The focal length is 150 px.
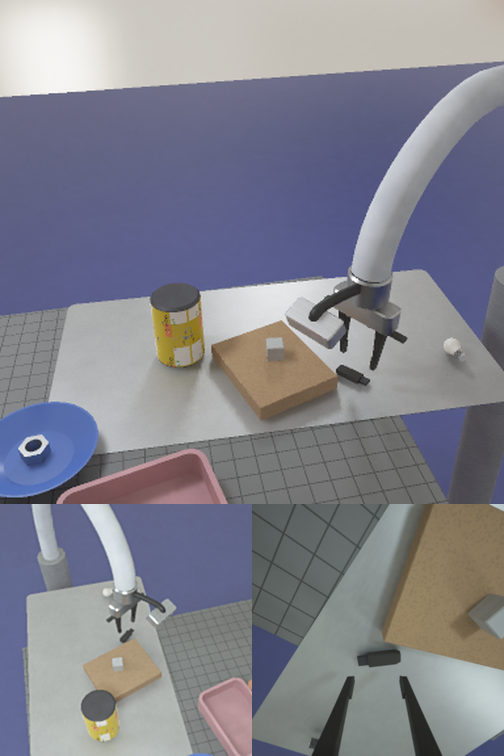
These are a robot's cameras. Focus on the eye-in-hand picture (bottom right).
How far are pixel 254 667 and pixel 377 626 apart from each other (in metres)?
1.145

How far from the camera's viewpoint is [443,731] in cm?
24.8

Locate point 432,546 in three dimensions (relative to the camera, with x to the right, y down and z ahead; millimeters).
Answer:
(42, -64, 115)

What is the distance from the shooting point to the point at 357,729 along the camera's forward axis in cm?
23.2

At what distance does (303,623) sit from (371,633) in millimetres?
72

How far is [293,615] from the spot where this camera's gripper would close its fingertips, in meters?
0.107

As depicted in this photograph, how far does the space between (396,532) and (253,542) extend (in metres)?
0.122

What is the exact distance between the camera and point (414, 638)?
14.7 centimetres

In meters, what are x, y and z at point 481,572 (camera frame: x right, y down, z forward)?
(0.087, -0.048, 0.125)

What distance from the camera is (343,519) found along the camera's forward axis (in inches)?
4.93

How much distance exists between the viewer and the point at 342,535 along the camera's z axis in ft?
0.426

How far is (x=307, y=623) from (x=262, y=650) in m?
0.991

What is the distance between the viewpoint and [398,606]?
132 millimetres

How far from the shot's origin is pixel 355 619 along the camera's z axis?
160 millimetres

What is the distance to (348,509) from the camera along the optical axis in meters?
0.123

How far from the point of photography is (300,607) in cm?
15.3

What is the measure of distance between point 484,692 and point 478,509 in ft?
0.740

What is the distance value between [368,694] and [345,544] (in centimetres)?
17.9

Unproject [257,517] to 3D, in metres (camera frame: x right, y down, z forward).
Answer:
(-0.097, -0.090, 0.122)
